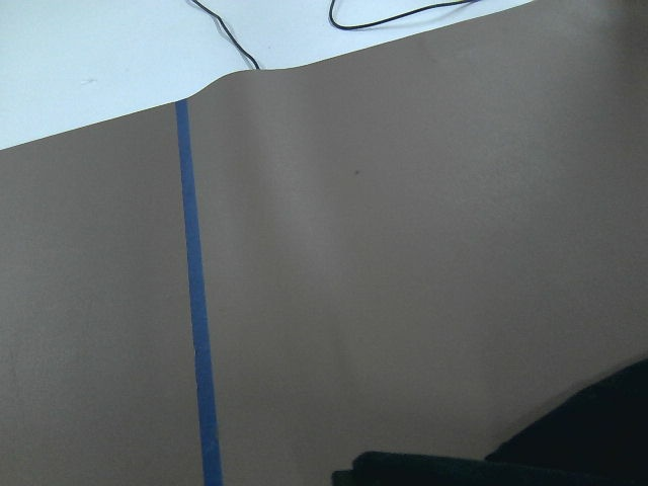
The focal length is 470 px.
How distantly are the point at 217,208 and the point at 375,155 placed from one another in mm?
117

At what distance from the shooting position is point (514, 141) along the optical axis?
31.6 centimetres

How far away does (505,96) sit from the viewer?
335 millimetres

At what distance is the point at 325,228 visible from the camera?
0.309m

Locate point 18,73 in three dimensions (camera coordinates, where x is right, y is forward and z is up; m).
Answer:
(-0.398, 0.610, 0.225)

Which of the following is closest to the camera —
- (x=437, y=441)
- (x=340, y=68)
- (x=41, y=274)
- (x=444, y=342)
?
(x=437, y=441)

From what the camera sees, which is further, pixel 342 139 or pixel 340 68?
pixel 340 68

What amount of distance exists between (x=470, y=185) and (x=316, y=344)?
142 millimetres

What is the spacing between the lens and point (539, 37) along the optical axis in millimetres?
356

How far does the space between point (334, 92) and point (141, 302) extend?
20.9 cm

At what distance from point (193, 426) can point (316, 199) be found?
0.159 m

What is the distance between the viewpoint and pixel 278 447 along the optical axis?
0.251 meters

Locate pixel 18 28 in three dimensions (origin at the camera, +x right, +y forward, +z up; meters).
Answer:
(-0.431, 0.658, 0.306)

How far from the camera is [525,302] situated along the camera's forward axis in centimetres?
26.5

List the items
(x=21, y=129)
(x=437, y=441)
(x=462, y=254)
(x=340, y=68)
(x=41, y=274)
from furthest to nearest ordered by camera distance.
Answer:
(x=21, y=129) > (x=340, y=68) > (x=41, y=274) > (x=462, y=254) > (x=437, y=441)

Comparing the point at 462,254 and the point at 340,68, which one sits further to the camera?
the point at 340,68

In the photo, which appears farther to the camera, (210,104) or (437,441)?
(210,104)

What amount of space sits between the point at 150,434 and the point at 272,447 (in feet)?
0.237

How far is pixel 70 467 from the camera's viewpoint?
265 millimetres

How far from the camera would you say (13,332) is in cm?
31.1

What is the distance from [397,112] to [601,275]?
0.173 metres

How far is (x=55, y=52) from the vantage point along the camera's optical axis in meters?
0.619

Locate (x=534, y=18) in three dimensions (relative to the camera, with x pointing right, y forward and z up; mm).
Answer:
(163, 366, 177)
